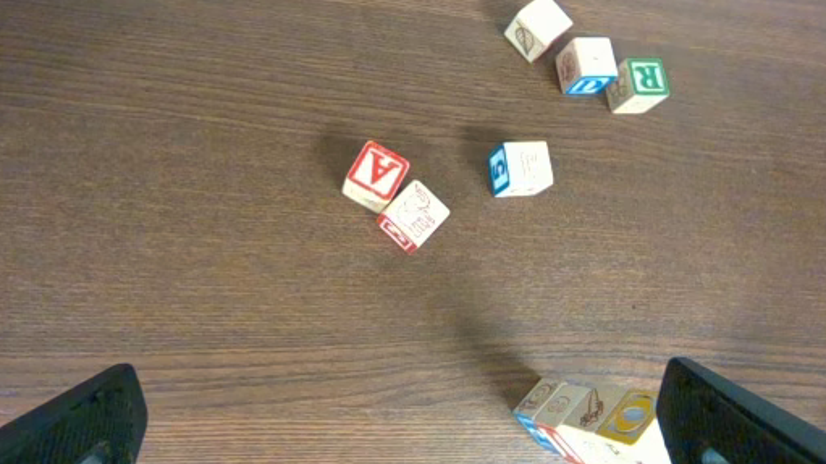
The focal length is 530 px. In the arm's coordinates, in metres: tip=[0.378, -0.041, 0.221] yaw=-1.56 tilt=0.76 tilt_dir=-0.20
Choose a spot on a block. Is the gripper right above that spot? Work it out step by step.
Block: at (539, 25)
Where the gripper would land: (328, 369)
Offset right in the image: about 0.137 m
Offset up in the image: about 0.237 m
Image right, in the arm's axes = (cos(yaw), sin(yaw)) = (cos(-1.56), sin(-1.56)) = (0.011, -1.000)
Image up, in the arm's axes = (-sin(yaw), cos(yaw)) = (1.000, 0.011)
Move = offset right * image right + offset up * image up = 0.137 * (0.011, -1.000) + 0.237 * (1.000, 0.011) = (0.239, -0.134) m
New position = tip + move = (0.378, -0.041) + (0.239, -0.134) = (0.617, -0.175) m
Length of the move = sqrt(0.239^2 + (-0.134)^2) = 0.274 m
Lined up (within 0.02 m)? 0.274 >= 0.02, so no
